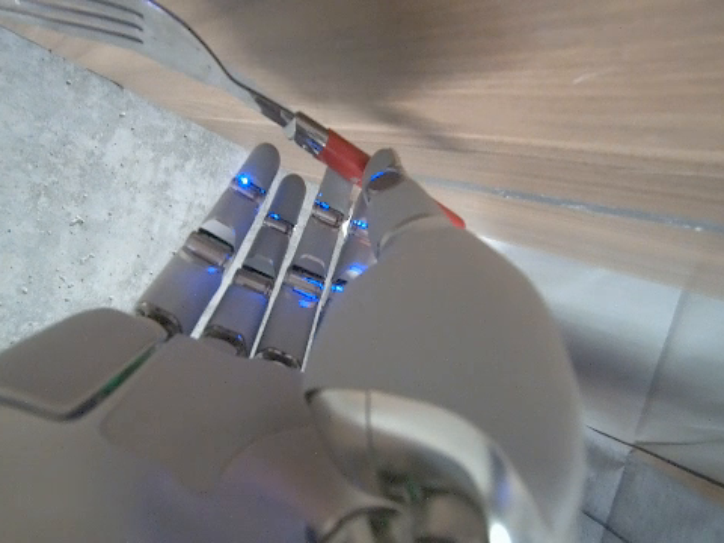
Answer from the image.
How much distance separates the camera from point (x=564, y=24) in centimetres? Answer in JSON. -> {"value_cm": 8.9}
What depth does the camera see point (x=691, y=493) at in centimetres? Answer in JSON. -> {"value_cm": 36.5}
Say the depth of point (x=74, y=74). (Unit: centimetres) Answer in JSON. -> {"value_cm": 29.1}
